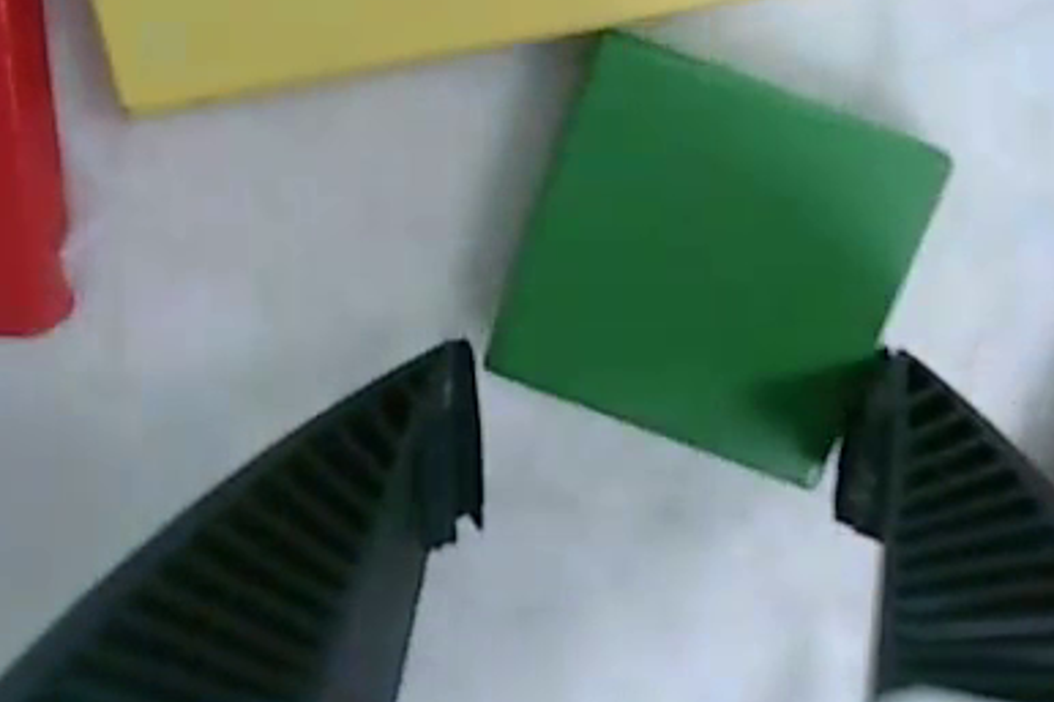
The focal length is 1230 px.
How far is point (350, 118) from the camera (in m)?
0.129
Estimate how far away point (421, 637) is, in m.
0.144
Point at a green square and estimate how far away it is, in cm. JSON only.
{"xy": [727, 230], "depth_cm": 12.5}
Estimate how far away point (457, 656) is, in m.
0.144
